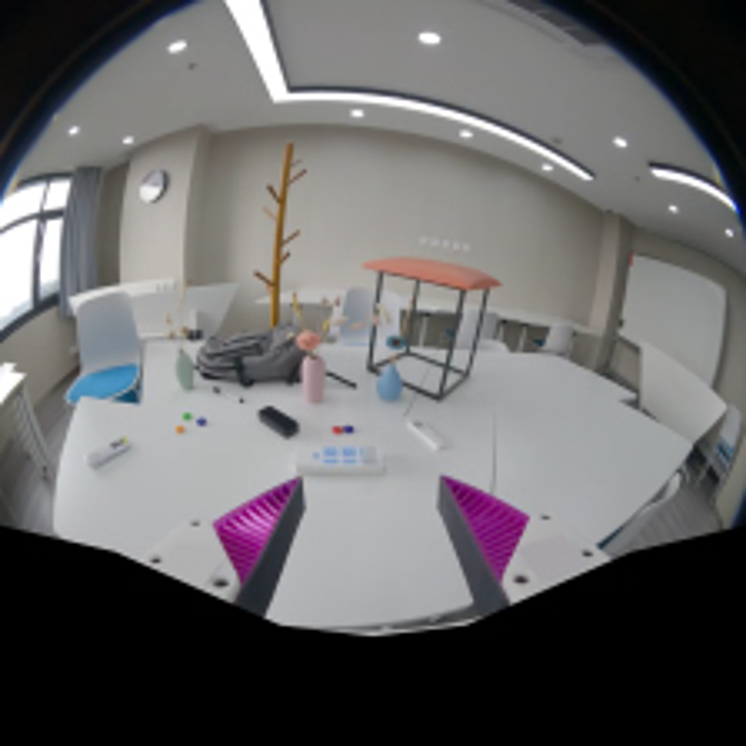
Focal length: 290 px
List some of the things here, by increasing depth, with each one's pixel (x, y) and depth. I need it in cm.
white remote control: [358, 461]; 67.6 cm
black rectangular case: [271, 417]; 79.8 cm
white remote control: [424, 431]; 85.3 cm
green vase: [184, 368]; 87.4 cm
pink vase: [314, 371]; 91.4 cm
blue vase: [387, 384]; 99.7 cm
gray backpack: [244, 358]; 100.1 cm
wooden coat rack: [288, 174]; 122.4 cm
white chair: [467, 324]; 262.4 cm
white chair: [557, 341]; 298.7 cm

